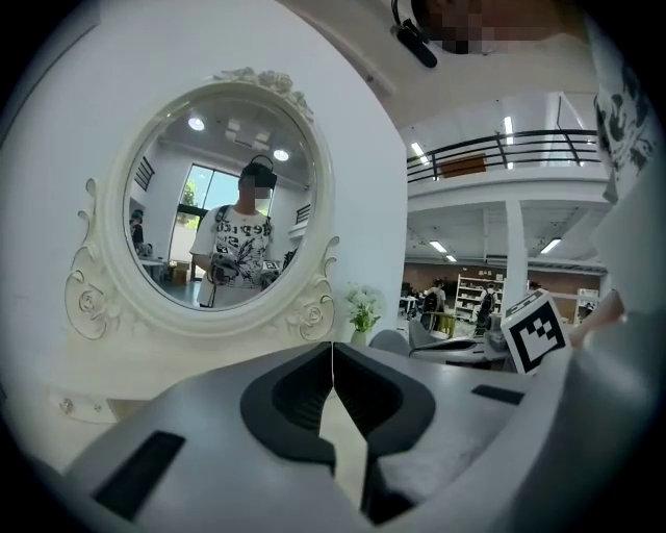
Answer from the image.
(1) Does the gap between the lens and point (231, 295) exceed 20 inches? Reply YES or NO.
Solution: NO
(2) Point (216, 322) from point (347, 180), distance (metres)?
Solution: Somewhere around 0.557 metres.
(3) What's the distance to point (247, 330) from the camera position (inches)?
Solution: 12.1 inches, roughly.
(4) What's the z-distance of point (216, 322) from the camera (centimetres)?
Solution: About 26.3 centimetres from the camera.
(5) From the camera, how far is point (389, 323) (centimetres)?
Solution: Maybe 82.9 centimetres.
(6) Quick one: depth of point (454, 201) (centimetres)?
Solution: The depth is 222.0 centimetres.
